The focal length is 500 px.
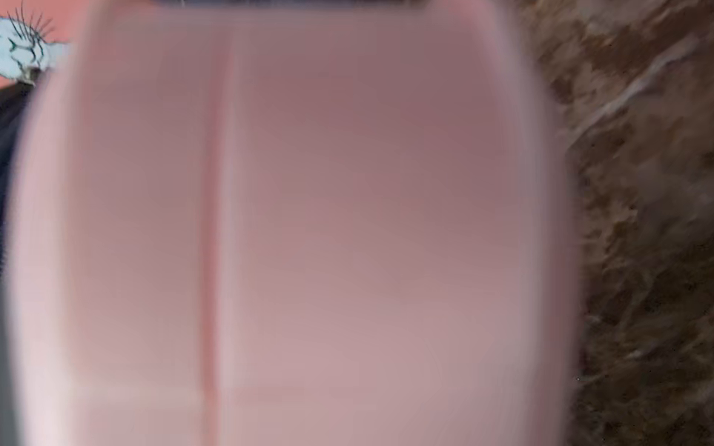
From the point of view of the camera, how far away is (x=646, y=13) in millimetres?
166

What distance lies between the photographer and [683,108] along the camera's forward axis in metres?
0.16

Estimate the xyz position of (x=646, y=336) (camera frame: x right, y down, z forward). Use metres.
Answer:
(0.080, 0.032, 0.154)

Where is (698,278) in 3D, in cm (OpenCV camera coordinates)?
(8.7, 1.5, 14.7)

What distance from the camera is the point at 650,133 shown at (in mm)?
161

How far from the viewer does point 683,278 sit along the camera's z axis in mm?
150

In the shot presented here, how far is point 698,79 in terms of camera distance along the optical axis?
154 millimetres

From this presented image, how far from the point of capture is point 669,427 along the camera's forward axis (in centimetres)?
14.6

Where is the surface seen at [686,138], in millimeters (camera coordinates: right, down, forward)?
(85, -19, 154)

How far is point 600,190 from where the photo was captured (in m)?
0.17

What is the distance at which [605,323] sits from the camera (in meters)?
0.16

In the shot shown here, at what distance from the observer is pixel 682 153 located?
0.15m
